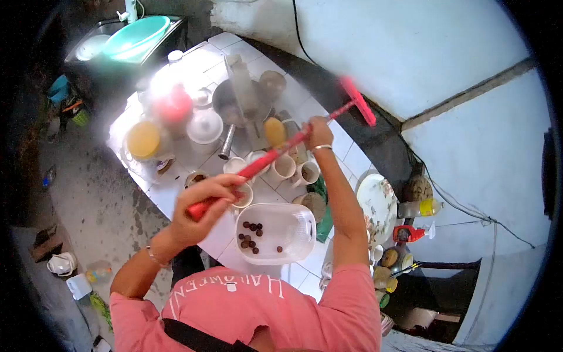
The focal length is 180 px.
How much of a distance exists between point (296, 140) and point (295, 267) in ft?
1.45

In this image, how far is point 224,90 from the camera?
1.796 ft

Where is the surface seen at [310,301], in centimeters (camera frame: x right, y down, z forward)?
(4.4, 18.9, 21.6)

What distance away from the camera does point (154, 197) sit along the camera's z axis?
1.453 feet

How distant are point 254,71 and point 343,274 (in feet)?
2.48

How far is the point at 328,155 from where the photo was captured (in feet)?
1.41

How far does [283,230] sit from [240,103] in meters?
0.44

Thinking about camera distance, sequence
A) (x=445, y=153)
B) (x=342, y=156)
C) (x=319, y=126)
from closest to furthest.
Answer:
(x=319, y=126), (x=342, y=156), (x=445, y=153)

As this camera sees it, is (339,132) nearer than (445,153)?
Yes

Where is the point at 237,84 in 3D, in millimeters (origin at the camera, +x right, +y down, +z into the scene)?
(-140, -292, 527)

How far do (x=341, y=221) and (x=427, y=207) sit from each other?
64.5 centimetres

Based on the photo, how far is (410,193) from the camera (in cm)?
84.5

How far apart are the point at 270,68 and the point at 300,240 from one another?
2.322 ft

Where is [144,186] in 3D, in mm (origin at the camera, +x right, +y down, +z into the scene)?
(-415, 37, 436)

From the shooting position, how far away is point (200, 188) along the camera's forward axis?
0.711 feet

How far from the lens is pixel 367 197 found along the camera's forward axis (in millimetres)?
753

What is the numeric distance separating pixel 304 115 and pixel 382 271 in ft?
2.39

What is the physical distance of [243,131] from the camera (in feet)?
1.87

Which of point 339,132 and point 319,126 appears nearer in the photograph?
point 319,126

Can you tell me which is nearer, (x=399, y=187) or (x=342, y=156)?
(x=342, y=156)

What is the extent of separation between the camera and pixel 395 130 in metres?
1.04

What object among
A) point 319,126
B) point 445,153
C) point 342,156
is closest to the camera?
point 319,126

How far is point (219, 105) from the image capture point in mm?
545
